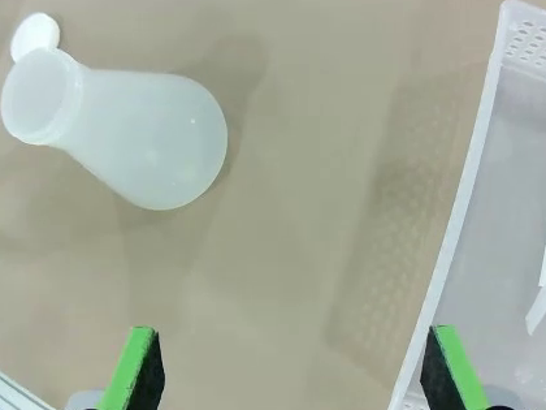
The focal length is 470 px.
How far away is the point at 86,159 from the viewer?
252 mm

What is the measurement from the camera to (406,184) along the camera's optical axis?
13.07 inches

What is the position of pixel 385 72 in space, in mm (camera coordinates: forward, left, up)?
(338, -84, 99)

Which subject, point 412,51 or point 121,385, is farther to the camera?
point 412,51

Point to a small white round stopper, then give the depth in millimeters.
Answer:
(33, 33), 396 millimeters

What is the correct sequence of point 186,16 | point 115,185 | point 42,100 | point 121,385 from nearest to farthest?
point 121,385, point 42,100, point 115,185, point 186,16

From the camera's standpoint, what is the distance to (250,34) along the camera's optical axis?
36.0 cm

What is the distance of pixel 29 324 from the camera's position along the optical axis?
392 millimetres

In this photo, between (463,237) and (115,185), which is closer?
(115,185)

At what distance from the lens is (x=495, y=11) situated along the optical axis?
322mm

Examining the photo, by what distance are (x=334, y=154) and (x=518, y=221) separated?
5.71 inches

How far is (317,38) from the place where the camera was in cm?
34.9

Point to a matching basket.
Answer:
(486,147)

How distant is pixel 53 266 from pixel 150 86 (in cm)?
20.8

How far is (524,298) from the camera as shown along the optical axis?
31.0 centimetres

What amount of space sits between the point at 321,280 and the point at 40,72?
0.767ft

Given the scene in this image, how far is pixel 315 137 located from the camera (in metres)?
0.347

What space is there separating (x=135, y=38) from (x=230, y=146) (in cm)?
13.3

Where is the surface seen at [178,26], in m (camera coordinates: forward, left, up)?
(0.373, 0.079, 0.149)
